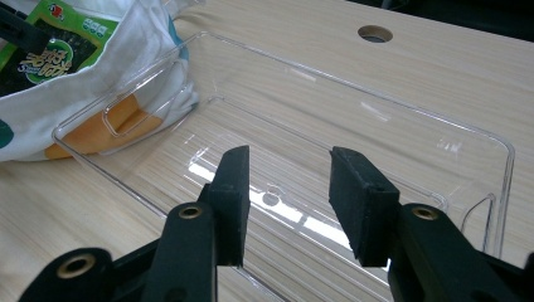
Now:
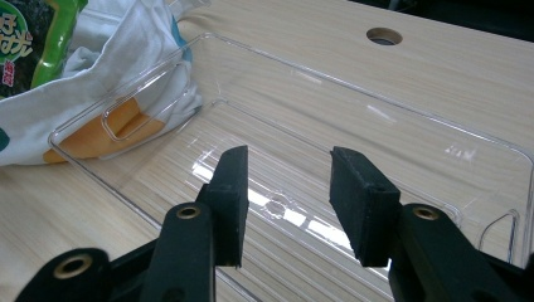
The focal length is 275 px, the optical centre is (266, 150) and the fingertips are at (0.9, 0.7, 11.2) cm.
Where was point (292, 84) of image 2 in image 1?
[287, 81]
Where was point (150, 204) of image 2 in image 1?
[150, 197]
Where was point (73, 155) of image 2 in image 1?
[76, 149]
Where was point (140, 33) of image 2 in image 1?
[139, 32]
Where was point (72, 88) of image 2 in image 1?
[75, 84]
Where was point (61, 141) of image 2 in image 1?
[64, 136]
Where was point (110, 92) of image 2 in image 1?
[111, 88]
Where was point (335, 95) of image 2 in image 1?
[329, 91]
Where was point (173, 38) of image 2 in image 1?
[170, 37]
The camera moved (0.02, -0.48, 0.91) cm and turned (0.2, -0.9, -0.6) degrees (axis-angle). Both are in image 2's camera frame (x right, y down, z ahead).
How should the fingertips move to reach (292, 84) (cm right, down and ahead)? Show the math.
In image 1: (287, 81)
Lens distortion: small
With the camera's turn undone = (287, 81) rotated by (-0.2, 0.9, 0.6) degrees = (292, 82)
Parallax in y = 82 − 84 = -2 px, too small to triangulate
Depth ≈ 32.2 cm
Right of the camera = (x − centre x) × depth / focal length = (292 − 266) × 32.2 / 275 = 3.0 cm
Down from the camera = (y − centre y) × depth / focal length = (84 − 150) × 32.2 / 275 = -7.7 cm
Offset = (right, down, depth) − fingertips = (3.0, -7.7, 32.2) − (0.9, 0.7, 11.2) = (2.1, -8.4, 21.0) cm
Is that point where the fingertips would close? no
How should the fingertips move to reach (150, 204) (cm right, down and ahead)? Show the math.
In image 1: (150, 197)
Lens distortion: small
With the camera's turn undone = (150, 197) rotated by (-0.2, 0.9, 0.6) degrees = (155, 196)
Parallax in y = 196 − 204 = -8 px, too small to triangulate
Depth ≈ 22.9 cm
Right of the camera = (x − centre x) × depth / focal length = (150 − 266) × 22.9 / 275 = -9.7 cm
Down from the camera = (y − centre y) × depth / focal length = (204 − 150) × 22.9 / 275 = 4.5 cm
Offset = (right, down, depth) − fingertips = (-9.7, 4.5, 22.9) − (0.9, 0.7, 11.2) = (-10.6, 3.8, 11.7) cm
Is that point where the fingertips would close? no
